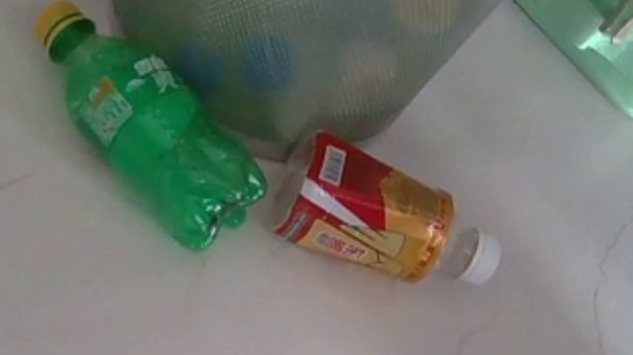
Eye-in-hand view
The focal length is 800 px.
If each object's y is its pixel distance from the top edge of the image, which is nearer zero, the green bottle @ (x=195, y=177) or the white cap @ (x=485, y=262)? the green bottle
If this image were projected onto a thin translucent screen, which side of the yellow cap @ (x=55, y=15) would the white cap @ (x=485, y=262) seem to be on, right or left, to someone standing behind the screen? left
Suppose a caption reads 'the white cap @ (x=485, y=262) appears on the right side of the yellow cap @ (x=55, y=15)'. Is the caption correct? yes
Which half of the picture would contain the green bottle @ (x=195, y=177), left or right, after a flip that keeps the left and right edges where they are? left
